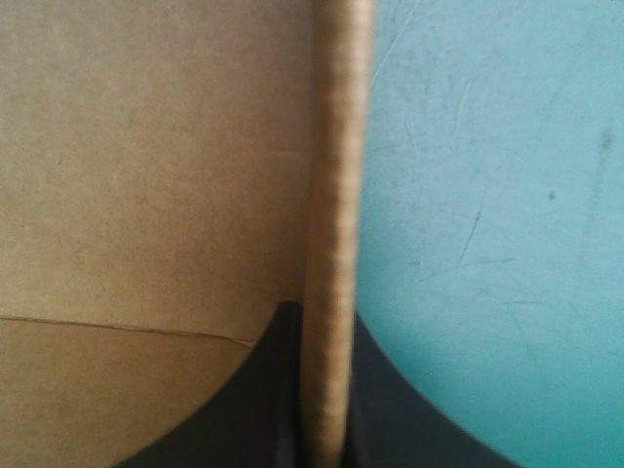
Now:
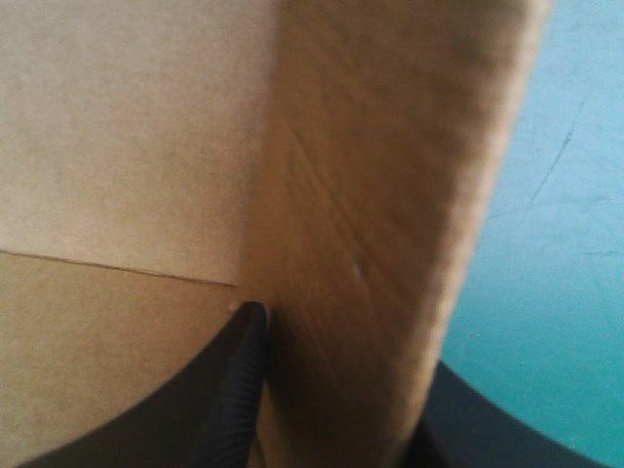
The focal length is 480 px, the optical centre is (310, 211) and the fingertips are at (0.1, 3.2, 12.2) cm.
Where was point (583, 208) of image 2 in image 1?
[497, 267]
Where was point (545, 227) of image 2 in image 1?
[472, 283]
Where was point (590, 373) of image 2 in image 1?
[524, 404]
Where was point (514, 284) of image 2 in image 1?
[454, 329]
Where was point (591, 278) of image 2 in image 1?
[512, 322]
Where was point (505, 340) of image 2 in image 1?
[454, 377]
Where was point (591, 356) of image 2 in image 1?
[522, 387]
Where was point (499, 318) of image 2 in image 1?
[447, 358]
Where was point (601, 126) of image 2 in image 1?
[500, 207]
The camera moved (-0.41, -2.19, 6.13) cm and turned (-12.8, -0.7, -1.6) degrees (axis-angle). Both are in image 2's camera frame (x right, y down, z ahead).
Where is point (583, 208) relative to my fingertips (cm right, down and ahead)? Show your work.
Match in image 1: (497, 267)
Lens distortion: small
Corrected for the turn = (497, 267) rotated by (12.8, 0.7, 1.6) degrees = (503, 165)
Parallax in x = 503 - 583 = -80 px
Pixels from centre = 503 - 310 = 193 px
Depth = (focal length × move right - pixels from centre × move ahead) / parallax = (480 × (-0.41) - 193 × 6.13) / (-80) = (-196.8 - 1183.09) / (-80) = -1379.89 / (-80) = 17.2 cm
Right of the camera ≈ 9.6 cm
Down from the camera ≈ -0.1 cm
Offset = (right, down, depth) - fingertips = (9.6, -0.1, 17.2) - (0.1, 3.2, 12.2) = (9.5, -3.3, 5.0) cm
Between the fingers? no
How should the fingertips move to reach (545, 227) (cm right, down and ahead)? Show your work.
Match in image 1: (472, 283)
Lens distortion: small
Corrected for the turn = (472, 283) rotated by (12.8, 0.7, 1.6) degrees = (476, 180)
Parallax in x = 476 - 545 = -69 px
Pixels from centre = 476 - 310 = 166 px
Depth = (focal length × move right - pixels from centre × move ahead) / parallax = (480 × (-0.41) - 166 × 6.13) / (-69) = (-196.8 - 1017.58) / (-69) = -1214.38 / (-69) = 17.6 cm
Right of the camera = (x - centre x) × depth / focal length = (545 - 310) × 17.6 / 480 = 8.6 cm
Down from the camera = (y - centre y) × depth / focal length = (227 - 211) × 17.6 / 480 = 0.6 cm
Offset = (right, down, depth) - fingertips = (8.6, 0.6, 17.6) - (0.1, 3.2, 12.2) = (8.5, -2.6, 5.4) cm
Between the fingers? no
